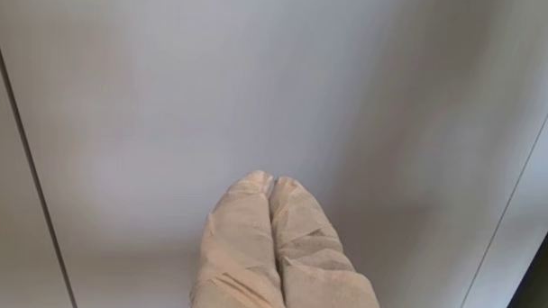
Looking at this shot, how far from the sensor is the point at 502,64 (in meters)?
0.510

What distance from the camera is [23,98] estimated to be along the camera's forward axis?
0.421 meters

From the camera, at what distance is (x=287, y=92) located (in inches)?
18.70

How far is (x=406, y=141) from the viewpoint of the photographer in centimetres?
53.8

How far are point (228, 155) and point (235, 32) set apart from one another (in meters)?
0.111

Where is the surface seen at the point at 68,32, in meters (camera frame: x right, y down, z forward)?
(-0.140, -0.082, 0.400)

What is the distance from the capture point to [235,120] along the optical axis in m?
0.480

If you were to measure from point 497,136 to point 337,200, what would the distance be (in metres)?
0.155

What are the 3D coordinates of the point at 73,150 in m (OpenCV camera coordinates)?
(-0.160, -0.003, 0.458)

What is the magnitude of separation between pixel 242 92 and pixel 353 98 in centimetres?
9.4

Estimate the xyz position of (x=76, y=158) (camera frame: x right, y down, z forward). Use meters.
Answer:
(-0.160, 0.003, 0.464)

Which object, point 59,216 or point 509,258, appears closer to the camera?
point 59,216

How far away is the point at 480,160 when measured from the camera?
1.888 ft

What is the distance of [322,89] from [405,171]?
0.437 feet

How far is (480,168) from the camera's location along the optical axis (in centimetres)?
58.3

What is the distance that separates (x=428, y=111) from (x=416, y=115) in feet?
0.034

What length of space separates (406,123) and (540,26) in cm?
12.4

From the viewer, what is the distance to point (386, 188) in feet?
1.866

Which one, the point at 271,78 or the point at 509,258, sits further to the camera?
the point at 509,258

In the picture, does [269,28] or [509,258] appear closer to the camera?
[269,28]

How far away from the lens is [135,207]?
51.2cm
